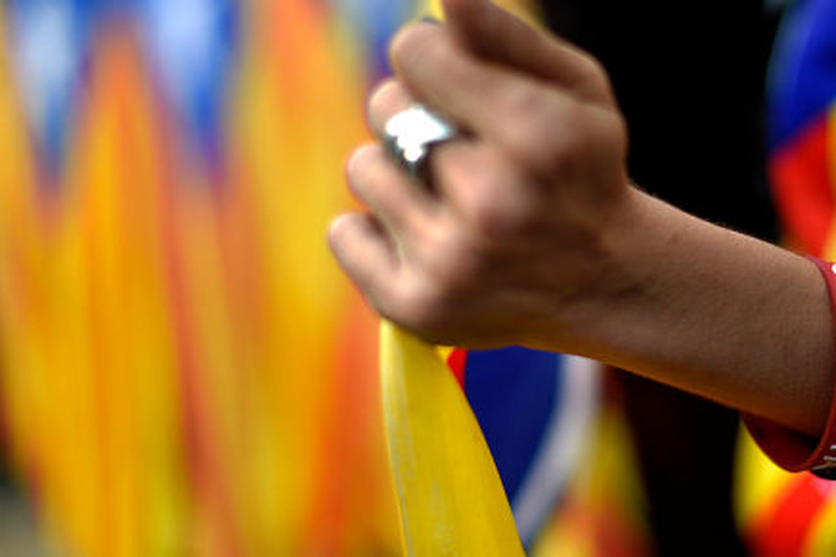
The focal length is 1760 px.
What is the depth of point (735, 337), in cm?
49.9
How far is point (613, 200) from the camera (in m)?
0.466
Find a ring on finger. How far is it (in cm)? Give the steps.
Location: (416, 138)
Opposite edges: (398, 163), (433, 113)
Apparent size = sqrt((433 - 398)^2 + (163 - 113)^2) = 61 px
Real size: about 1.6 cm
Depth = focal length * real size / apparent size = 1760 * 1.6 / 61 = 46.2 cm
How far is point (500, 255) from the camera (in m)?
0.455
